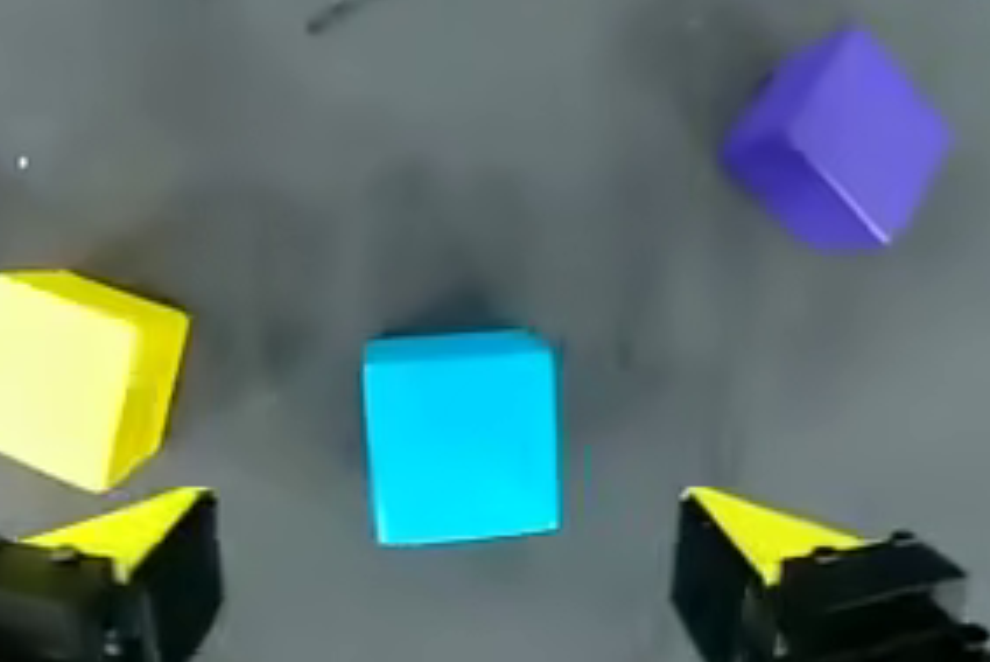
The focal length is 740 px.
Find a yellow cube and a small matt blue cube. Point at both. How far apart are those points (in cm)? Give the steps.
Yellow cube: at (75, 359), depth: about 10.4 cm
Small matt blue cube: at (463, 404), depth: about 10.9 cm
Offset across the image: about 6.2 cm
Depth offset = 10.9 - 10.4 = 0.5 cm
Straight-line distance = sqrt(offset across the image^2 + depth offset^2) = sqrt(6.2^2 + 0.5^2) = 6.2 cm
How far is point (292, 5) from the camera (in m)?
0.140
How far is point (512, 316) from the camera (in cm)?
14.2
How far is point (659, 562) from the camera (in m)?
0.143
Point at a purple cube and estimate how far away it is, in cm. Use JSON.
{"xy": [837, 141], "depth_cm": 11.9}
